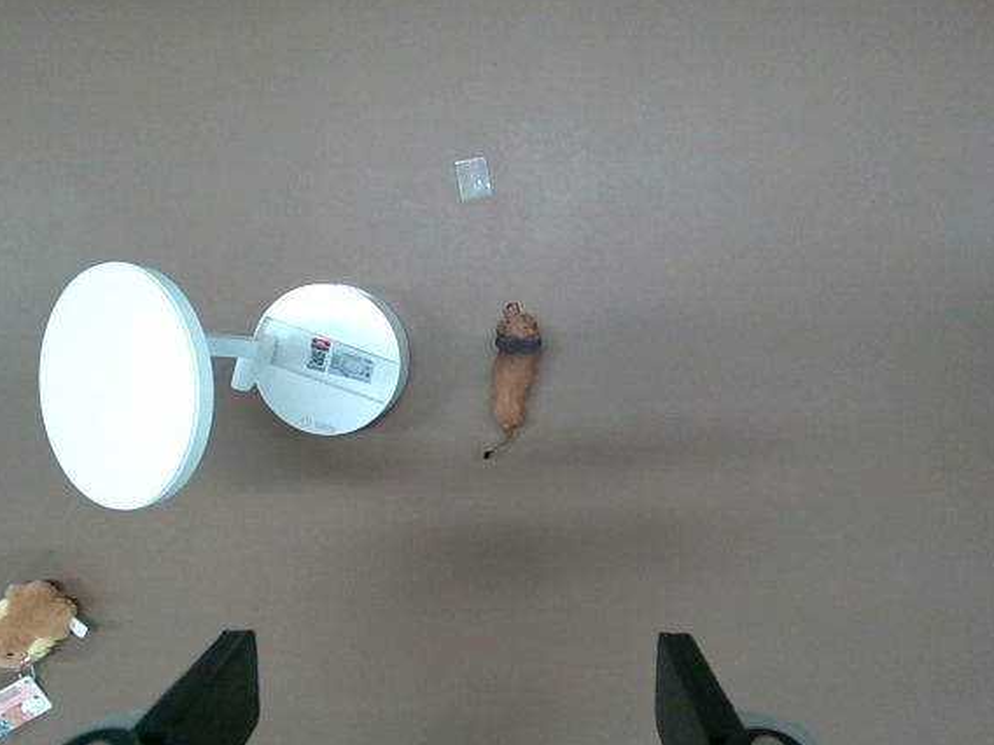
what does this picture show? it's a view past two dark gripper fingers of a plain brownish surface with a white round-headed device on a round base, a small brown animal figurine, a little clear packet and a tagged plush toy at the edge.
The small pale scrap at [475, 175] within 0.25 metres of the fingers' ends? nope
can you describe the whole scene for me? a plain grey-brown surface has a white device with a big round disc joined to a round base on the left, and a small brown animal figurine with a dark band and a dark-tipped tail near the middle. a small see-through packet sits above the figurine, and a brown plush toy with a tag is partly cut off at the lower left. two black gripper fingers poke in from the bottom.
